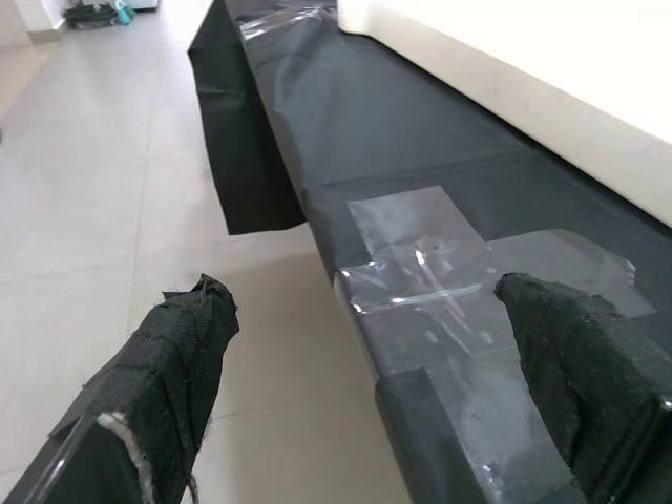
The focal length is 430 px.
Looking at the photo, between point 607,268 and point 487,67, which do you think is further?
point 487,67

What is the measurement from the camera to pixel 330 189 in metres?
0.25

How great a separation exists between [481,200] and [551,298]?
0.16m

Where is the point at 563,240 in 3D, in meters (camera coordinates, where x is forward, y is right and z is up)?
(0.210, 0.110, 0.006)

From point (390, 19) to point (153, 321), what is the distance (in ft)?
1.37

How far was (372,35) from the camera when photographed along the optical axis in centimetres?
44.3

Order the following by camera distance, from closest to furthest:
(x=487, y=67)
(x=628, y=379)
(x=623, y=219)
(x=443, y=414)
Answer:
(x=628, y=379), (x=443, y=414), (x=623, y=219), (x=487, y=67)

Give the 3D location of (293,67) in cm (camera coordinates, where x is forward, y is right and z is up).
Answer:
(38.5, -4.2, 16.7)

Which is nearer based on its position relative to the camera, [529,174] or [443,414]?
[443,414]

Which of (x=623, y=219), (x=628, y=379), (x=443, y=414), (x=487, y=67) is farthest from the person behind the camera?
(x=487, y=67)

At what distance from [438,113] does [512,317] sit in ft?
0.82

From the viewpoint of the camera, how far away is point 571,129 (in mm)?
255

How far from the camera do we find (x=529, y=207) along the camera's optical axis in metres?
0.23

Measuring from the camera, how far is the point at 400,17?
40.1 centimetres

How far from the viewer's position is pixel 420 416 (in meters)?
0.15

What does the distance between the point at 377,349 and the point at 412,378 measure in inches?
0.73

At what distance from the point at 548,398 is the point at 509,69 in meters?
0.27

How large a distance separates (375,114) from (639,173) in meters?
0.17

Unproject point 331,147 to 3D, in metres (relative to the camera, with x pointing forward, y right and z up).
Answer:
(0.290, -0.006, 0.071)

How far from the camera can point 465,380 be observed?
0.530 ft

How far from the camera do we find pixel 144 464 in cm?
6.5

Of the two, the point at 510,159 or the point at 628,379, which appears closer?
the point at 628,379

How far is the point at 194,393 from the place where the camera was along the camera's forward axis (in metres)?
0.08
